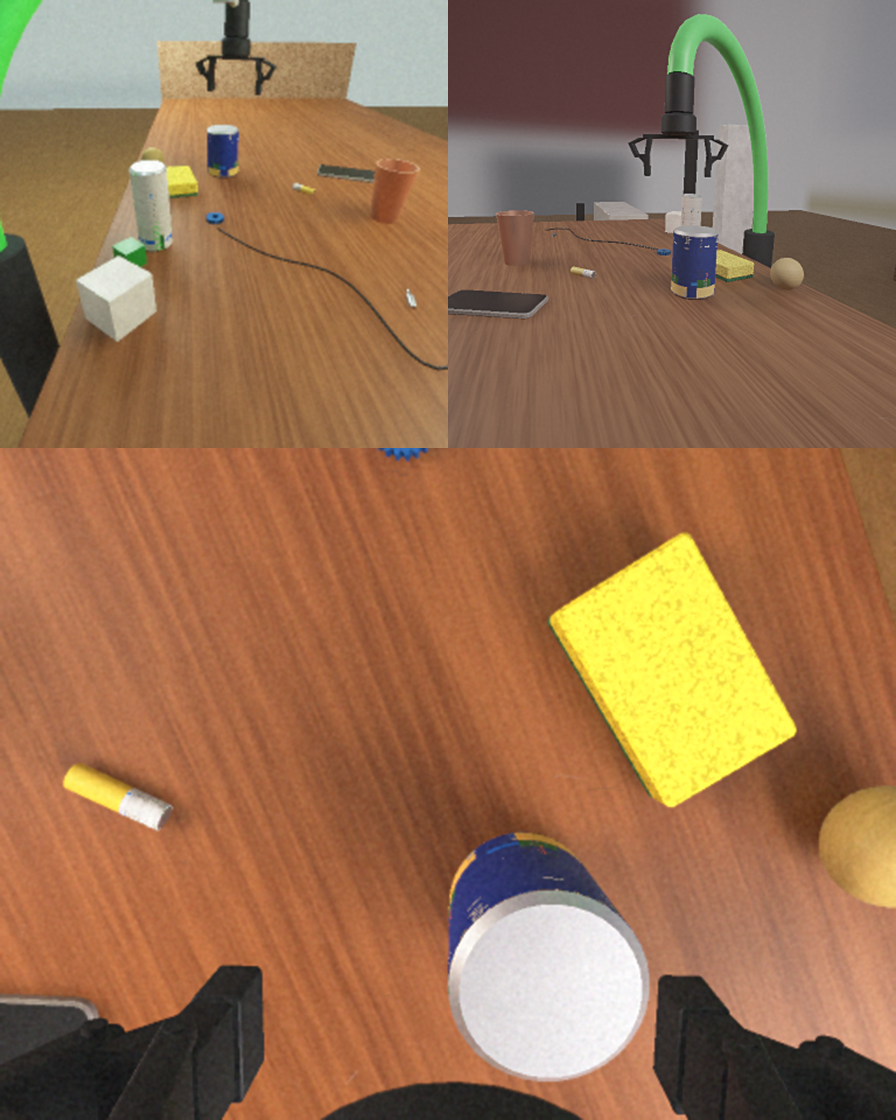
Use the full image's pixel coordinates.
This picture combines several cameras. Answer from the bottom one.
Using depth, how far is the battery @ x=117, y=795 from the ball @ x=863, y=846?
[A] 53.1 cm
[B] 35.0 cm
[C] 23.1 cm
B
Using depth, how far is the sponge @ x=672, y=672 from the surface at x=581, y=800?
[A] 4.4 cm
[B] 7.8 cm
B
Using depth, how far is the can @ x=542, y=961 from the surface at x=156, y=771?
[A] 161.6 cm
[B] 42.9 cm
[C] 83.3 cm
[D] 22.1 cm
D
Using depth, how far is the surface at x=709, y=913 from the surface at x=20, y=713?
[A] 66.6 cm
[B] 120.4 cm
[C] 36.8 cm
C
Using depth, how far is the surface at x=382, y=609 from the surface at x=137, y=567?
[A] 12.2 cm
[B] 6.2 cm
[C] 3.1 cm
A
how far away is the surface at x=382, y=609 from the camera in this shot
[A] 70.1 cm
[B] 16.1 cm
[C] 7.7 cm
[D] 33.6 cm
D
